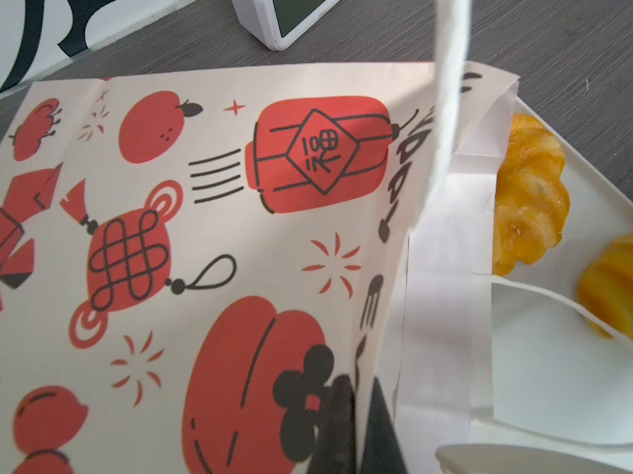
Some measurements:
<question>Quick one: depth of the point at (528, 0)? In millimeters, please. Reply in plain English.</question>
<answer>The estimated depth of the point at (528, 0) from the camera is 330 mm.</answer>
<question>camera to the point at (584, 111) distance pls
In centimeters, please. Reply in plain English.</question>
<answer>The point at (584, 111) sits 29.6 cm from the camera.</answer>
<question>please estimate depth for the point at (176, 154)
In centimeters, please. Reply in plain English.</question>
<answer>Relative to the camera, the point at (176, 154) sits at a depth of 24.1 cm.</answer>
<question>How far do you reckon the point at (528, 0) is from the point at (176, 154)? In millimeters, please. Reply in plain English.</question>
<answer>The segment joining the point at (528, 0) and the point at (176, 154) has a length of 381 mm.</answer>
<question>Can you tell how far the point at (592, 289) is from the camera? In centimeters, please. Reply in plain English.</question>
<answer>The point at (592, 289) has a depth from the camera of 24.1 cm.</answer>
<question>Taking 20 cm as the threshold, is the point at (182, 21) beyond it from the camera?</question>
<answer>Yes.</answer>
